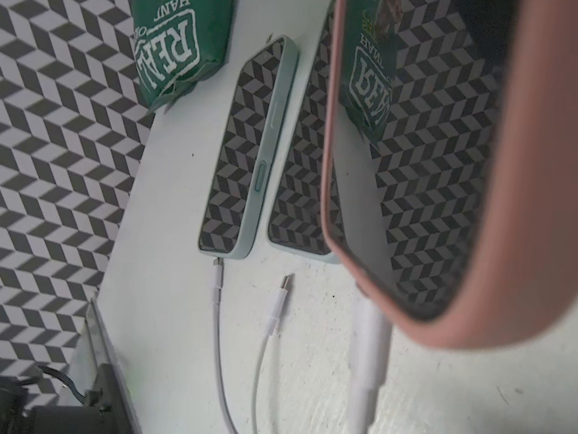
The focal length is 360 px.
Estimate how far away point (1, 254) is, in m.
0.485
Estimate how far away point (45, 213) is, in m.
0.499
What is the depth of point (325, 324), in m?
0.171
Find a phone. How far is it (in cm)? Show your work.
Position in the image: (244, 159)
Edges: (221, 257), (274, 39)
Span in the image = sqrt((274 - 221)**2 + (257 - 39)**2) = 224 px
Actual span ~ 14.4 cm
Depth = focal length * actual span / span in the image = 360 * 14.4 / 224 = 23.1 cm
